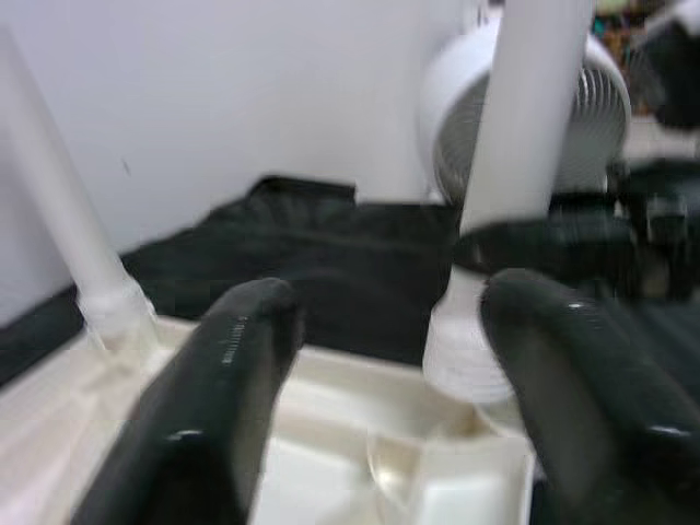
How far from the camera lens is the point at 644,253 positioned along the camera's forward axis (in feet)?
0.595

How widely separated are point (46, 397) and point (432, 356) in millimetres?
285

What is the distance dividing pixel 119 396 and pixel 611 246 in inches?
12.82

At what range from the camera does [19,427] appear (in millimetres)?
309

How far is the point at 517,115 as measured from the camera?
181 millimetres

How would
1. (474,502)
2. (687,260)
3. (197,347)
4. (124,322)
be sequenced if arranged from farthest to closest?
1. (124,322)
2. (474,502)
3. (687,260)
4. (197,347)

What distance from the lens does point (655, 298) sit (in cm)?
18.7

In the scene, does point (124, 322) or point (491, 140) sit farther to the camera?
point (124, 322)

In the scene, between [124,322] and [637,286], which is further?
[124,322]

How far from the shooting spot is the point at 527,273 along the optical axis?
0.093 meters

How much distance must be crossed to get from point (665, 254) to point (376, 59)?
31.24 inches

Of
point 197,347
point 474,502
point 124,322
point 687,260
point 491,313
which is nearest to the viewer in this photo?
point 197,347

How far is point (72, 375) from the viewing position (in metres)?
0.337

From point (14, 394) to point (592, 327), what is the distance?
401 millimetres

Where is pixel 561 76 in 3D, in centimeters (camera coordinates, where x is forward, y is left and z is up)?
(17.4, -8.4, 7.5)

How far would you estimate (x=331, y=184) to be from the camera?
703 millimetres

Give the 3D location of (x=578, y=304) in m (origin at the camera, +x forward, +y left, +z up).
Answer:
(0.075, -0.039, -0.007)

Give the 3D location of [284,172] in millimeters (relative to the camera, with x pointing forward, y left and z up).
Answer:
(747, 111, 153)

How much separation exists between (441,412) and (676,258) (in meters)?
0.156

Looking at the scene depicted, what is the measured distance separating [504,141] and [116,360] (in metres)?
0.326

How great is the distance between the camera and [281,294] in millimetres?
89

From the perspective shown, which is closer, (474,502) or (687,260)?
(687,260)

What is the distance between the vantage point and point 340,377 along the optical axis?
299 mm
